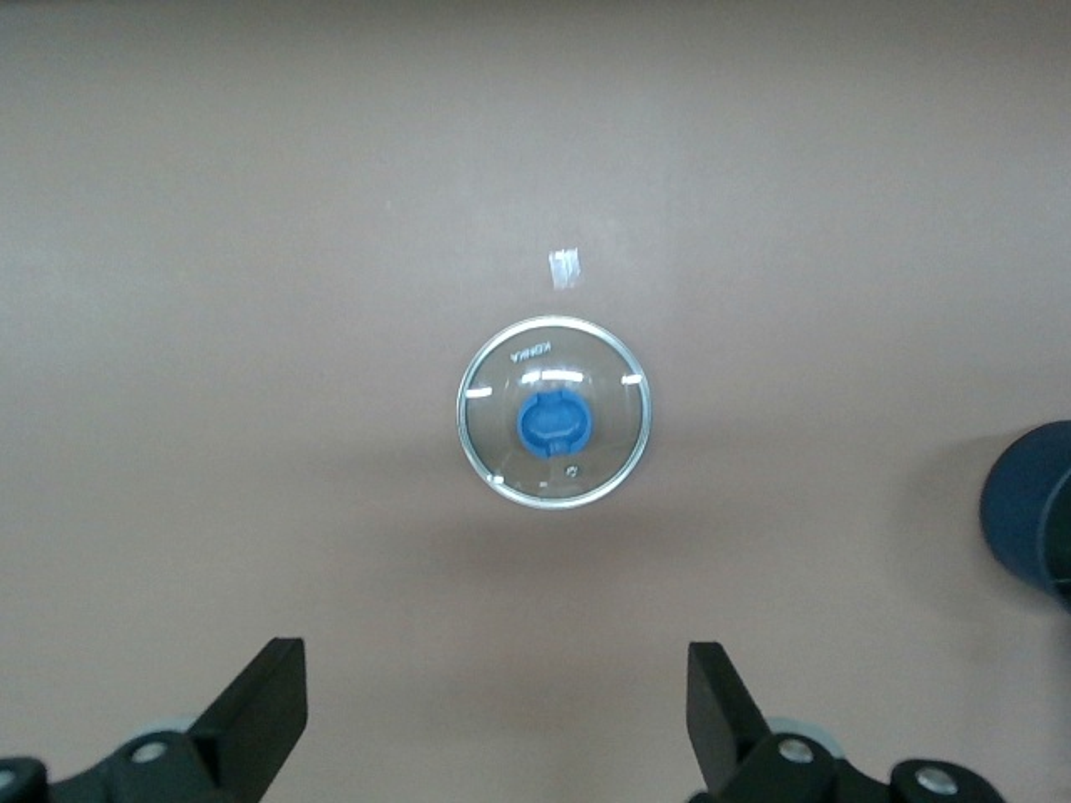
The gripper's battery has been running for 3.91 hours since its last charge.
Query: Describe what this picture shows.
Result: A round clear lid with a blue knob lies on a plain greyish-beige surface, with a dark blue rounded object at the right edge and two black gripper fingers at the bottom.
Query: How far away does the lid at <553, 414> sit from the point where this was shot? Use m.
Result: 0.544 metres.
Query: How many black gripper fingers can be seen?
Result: There are two black gripper fingers.
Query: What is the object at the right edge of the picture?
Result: It is a dark blue, rounded object that looks like a cup or similar hollow item, partly cut off by the edge.
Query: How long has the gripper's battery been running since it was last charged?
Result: It has been running for 3.91 hours.
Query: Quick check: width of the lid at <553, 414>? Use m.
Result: 0.173 metres.
